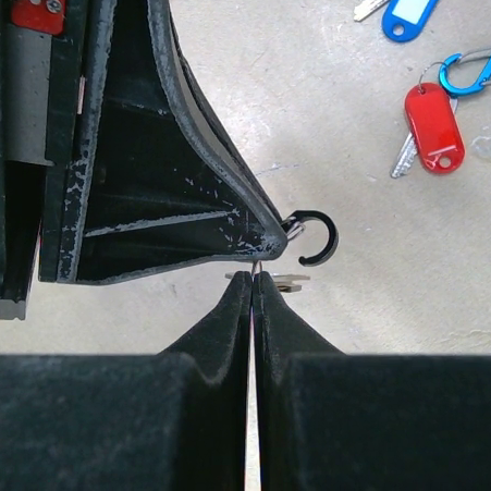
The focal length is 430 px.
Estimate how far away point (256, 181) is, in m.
0.152
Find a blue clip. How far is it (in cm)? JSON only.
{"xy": [483, 80], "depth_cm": 21.7}
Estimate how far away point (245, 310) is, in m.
0.105
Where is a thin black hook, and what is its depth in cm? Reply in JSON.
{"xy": [299, 216], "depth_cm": 17.2}
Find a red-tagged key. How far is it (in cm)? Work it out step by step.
Pixel: (428, 109)
Edge pixels: (420, 86), (448, 172)
Apparent size = sqrt((448 - 420)^2 + (172 - 86)^2) = 90 px
Physical size ≈ 4.8 cm
Distance from the camera = focal length * physical size / apparent size = 430 * 4.8 / 90 = 22.9 cm
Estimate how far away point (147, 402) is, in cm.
3.2
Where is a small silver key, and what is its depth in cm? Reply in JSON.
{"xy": [375, 1], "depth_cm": 23.7}
